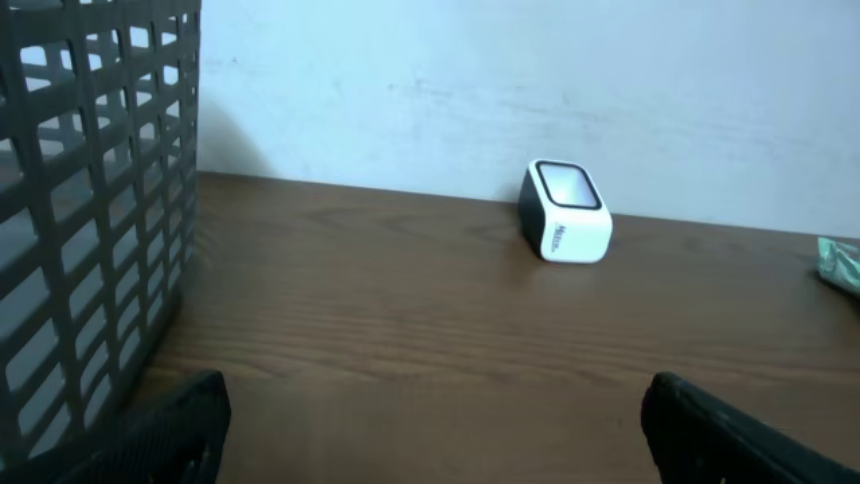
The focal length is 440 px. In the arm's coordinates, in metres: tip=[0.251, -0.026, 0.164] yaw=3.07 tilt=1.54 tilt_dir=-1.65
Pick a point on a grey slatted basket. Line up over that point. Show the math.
Grey slatted basket: at (70, 121)
Going straight down, the gripper lands: below the image
Offset right in the image: about -0.141 m
Offset up in the image: about 0.097 m
Image right, in the arm's axes = (cos(yaw), sin(yaw)) = (cos(3.07), sin(3.07)) = (-0.997, 0.072)
Image up, in the arm's axes = (-sin(yaw), cos(yaw)) = (-0.072, -0.997)
Move = offset right * image right + offset up * image up = -0.141 * (-0.997, 0.072) + 0.097 * (-0.072, -0.997) = (0.134, -0.107) m
New position = tip + move = (0.251, -0.026) + (0.134, -0.107) = (0.385, -0.133) m
Length of the move = sqrt(0.134^2 + (-0.107)^2) = 0.171 m
Already lined up (within 0.02 m)? 0.171 >= 0.02, so no
